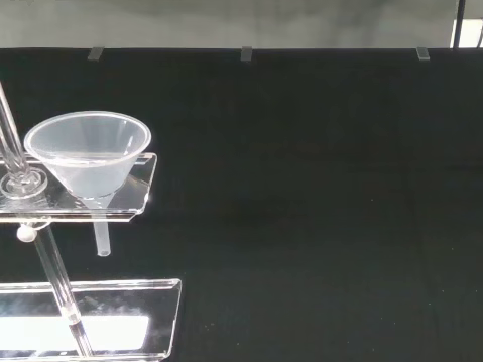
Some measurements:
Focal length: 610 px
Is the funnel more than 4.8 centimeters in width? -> Yes
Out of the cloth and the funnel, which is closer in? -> The funnel
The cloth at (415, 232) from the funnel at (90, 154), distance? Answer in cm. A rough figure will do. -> 38 centimeters
